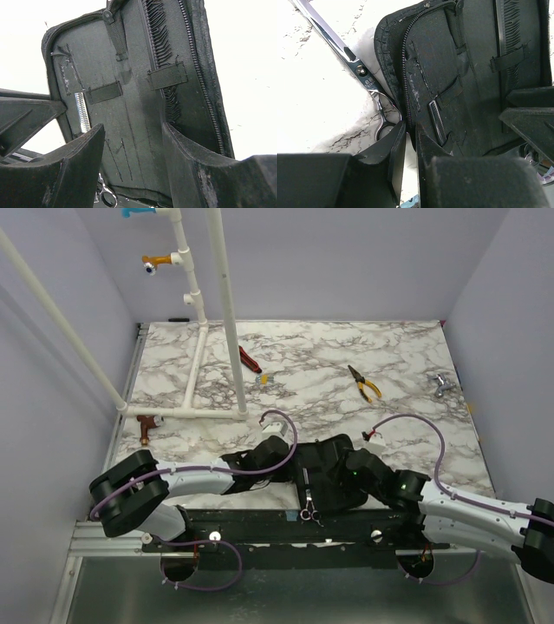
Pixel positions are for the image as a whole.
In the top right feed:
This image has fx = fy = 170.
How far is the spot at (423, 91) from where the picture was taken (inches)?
6.1 inches
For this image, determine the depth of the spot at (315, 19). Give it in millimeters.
116 millimeters
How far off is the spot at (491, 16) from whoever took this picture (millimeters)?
185 millimeters
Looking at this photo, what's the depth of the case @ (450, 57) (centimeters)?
17.0 centimeters
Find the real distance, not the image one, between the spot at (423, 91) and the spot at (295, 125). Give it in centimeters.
10.3 centimeters
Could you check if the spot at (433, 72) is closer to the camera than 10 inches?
yep
